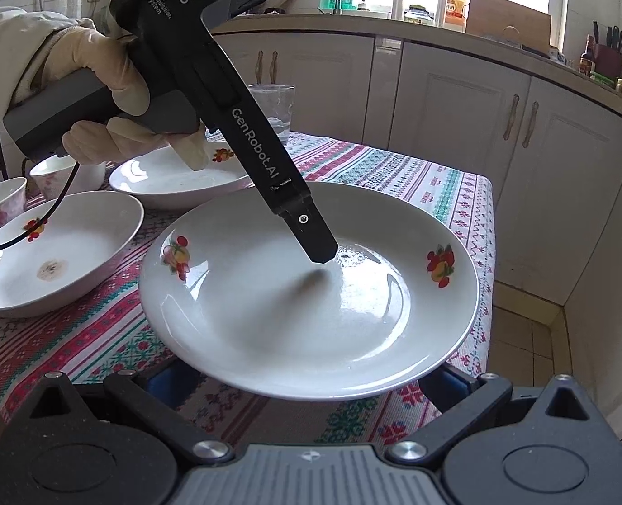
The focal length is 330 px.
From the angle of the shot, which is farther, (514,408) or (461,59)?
(461,59)

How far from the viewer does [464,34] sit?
68.5 cm

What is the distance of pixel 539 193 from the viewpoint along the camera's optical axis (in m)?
0.81

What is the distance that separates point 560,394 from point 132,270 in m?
0.27

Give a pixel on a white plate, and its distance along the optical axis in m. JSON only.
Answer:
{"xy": [308, 290], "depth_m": 0.174}

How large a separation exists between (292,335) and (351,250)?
73 millimetres

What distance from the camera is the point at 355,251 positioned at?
204 millimetres

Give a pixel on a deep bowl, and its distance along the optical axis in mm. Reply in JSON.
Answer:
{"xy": [51, 253], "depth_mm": 240}

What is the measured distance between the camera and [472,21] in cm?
97.2

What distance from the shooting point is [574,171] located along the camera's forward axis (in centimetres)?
72.7

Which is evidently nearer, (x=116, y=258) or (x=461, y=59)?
(x=116, y=258)

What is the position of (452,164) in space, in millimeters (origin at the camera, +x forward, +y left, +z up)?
(923, -419, 266)

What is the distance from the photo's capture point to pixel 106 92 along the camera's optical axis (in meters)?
0.14

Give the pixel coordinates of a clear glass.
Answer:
[273, 108]

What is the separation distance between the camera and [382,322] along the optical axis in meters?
0.16

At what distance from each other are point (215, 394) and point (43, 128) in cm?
18.2

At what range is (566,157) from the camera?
0.72 m

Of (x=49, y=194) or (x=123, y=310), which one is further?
(x=49, y=194)

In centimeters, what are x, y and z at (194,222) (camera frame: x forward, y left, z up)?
(18.0, 6.5, 1.7)

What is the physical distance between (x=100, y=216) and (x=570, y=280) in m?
1.21
